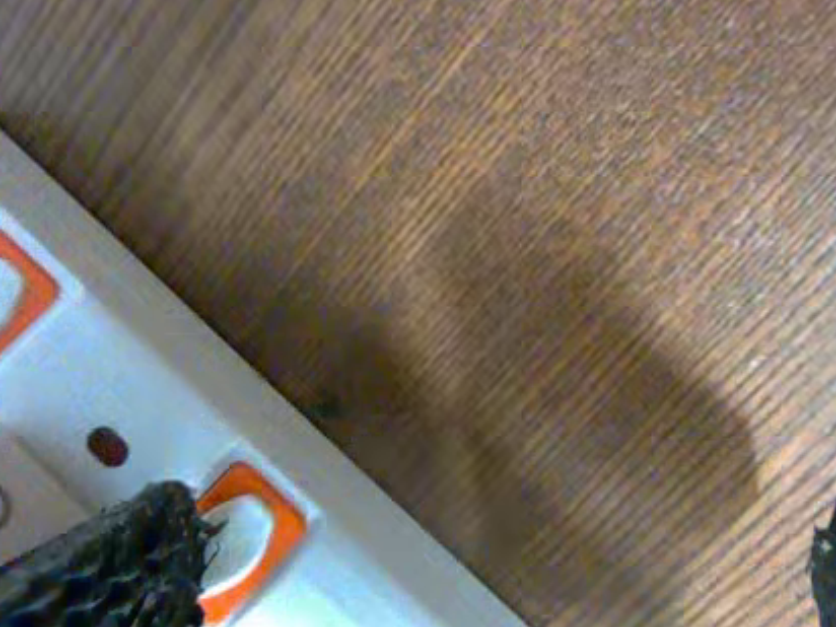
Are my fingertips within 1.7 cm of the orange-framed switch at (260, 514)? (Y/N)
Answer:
N.
